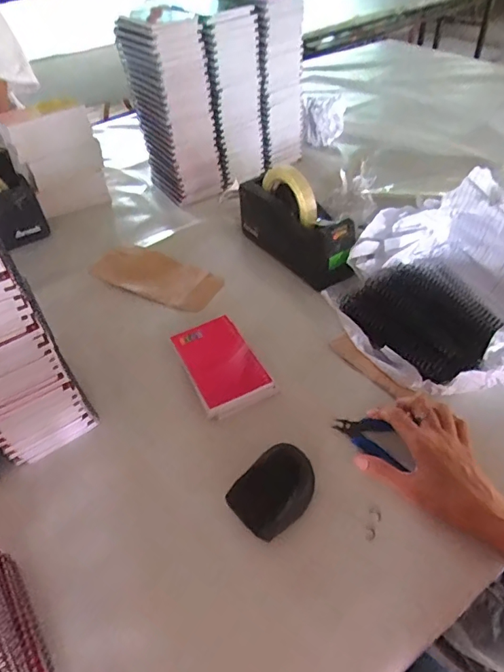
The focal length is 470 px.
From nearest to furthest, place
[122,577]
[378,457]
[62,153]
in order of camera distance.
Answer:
1. [122,577]
2. [378,457]
3. [62,153]

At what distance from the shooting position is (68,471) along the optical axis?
1.589 feet

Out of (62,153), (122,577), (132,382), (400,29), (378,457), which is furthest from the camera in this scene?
(400,29)

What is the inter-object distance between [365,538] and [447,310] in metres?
0.307

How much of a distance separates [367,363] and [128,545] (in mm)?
324

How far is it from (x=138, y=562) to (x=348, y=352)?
1.055ft

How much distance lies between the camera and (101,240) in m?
0.821

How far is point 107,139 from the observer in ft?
3.616

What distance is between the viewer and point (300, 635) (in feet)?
1.235

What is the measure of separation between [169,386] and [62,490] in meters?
0.155

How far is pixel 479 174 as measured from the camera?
0.551 meters

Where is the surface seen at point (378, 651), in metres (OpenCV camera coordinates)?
(0.099, 0.248, 0.369)

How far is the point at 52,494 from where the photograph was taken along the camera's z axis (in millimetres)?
464

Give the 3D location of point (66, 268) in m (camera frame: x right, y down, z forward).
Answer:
(-0.314, -0.115, 0.798)

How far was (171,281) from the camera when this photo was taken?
2.256ft

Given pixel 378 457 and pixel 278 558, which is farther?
pixel 378 457

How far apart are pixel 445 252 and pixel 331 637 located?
0.480 metres

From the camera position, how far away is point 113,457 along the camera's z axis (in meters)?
0.493

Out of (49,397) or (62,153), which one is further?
(62,153)

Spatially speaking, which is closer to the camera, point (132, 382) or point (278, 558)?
point (278, 558)

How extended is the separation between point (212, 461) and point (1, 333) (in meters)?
0.234

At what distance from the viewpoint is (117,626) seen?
38.2 cm

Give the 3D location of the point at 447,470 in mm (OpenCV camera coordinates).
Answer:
(176, 121, 424)
